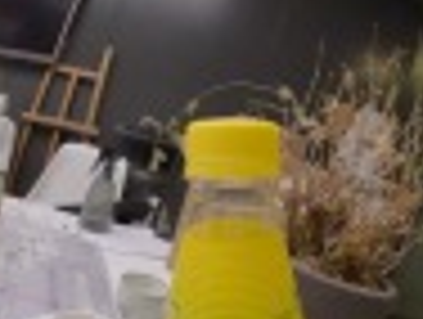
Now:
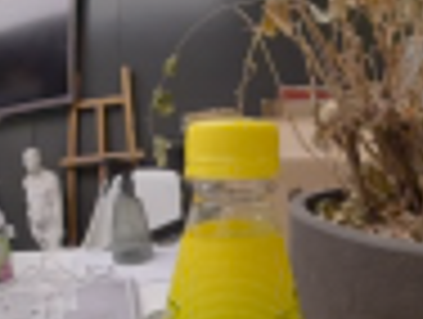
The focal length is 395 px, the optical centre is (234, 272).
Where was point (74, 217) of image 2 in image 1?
[16, 168]
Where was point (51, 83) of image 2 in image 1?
[39, 38]
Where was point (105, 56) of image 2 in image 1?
[97, 30]
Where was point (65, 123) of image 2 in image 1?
[38, 80]
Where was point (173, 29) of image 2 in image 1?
[165, 27]
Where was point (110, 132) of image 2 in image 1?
[74, 102]
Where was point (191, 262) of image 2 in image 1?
moved
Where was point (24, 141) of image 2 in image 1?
out of view
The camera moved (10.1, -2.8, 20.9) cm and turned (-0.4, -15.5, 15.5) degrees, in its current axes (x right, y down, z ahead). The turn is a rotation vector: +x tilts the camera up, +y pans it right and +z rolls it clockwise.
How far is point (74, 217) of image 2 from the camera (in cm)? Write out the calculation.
Same point in image 1: (16, 168)
Lens distortion: too large to triangulate
Depth by eye: about 232.5 cm
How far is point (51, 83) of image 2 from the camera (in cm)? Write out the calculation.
Same point in image 1: (39, 38)
Lens distortion: too large to triangulate
Depth by eye: about 198.6 cm
